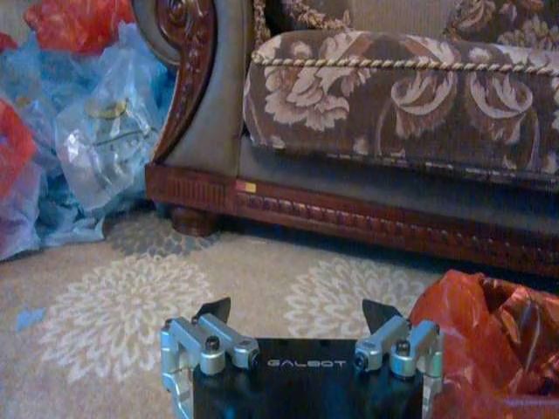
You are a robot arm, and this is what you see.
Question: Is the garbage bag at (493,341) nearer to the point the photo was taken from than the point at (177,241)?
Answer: yes

